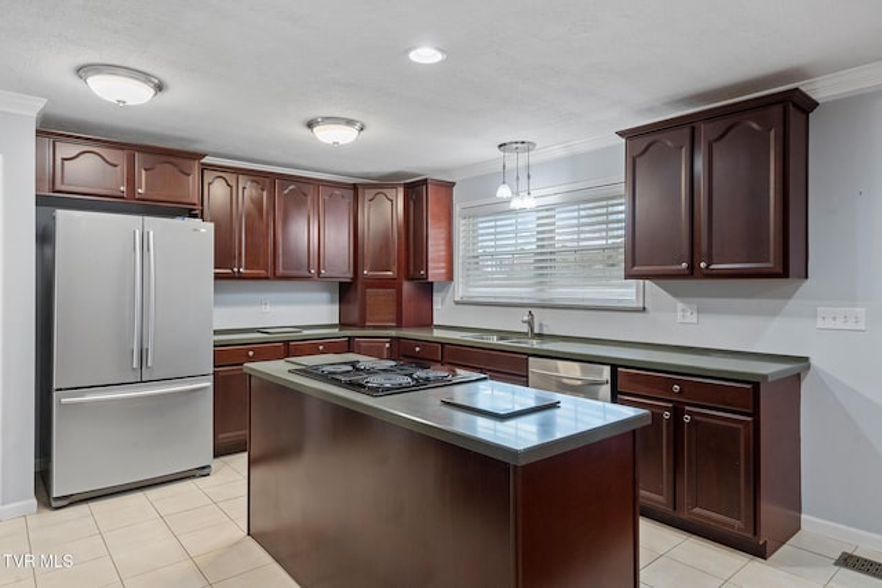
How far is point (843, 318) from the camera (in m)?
2.715
